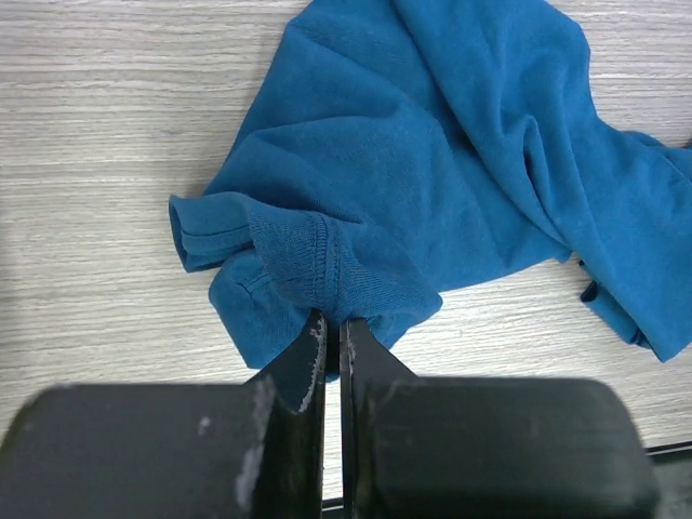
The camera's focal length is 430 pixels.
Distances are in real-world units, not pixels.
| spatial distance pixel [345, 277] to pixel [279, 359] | 2.0 inches |
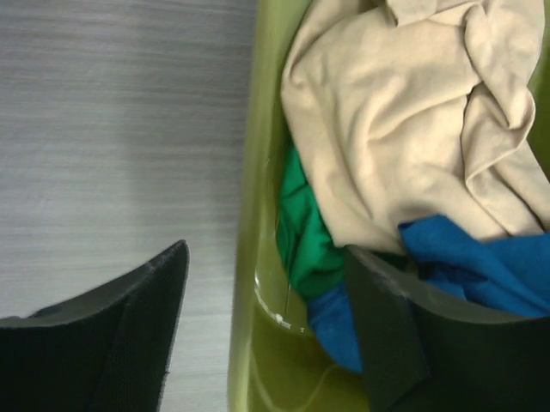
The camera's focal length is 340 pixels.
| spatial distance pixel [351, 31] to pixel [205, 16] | 4.7 inches |
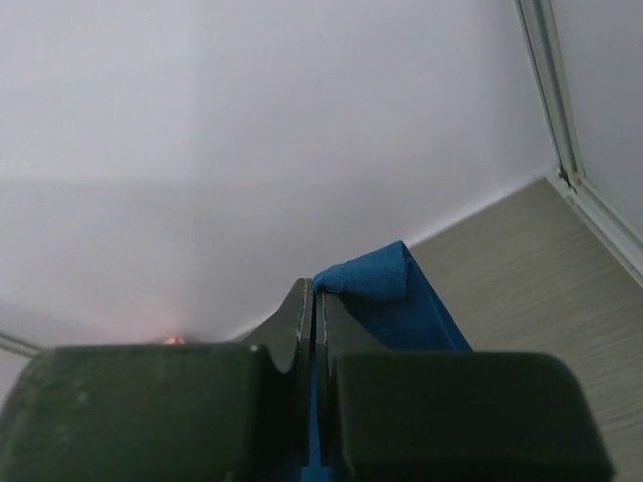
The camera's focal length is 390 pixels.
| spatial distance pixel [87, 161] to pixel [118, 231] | 5.9 inches |
